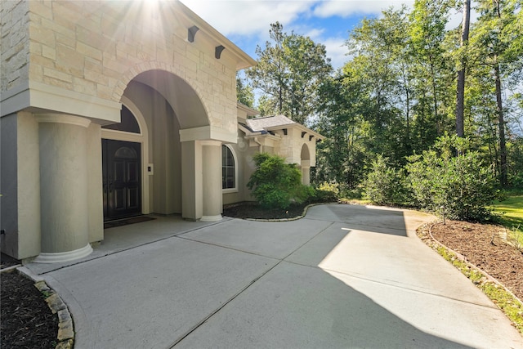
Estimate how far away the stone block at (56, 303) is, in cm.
263.8
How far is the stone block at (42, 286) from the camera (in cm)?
299.8
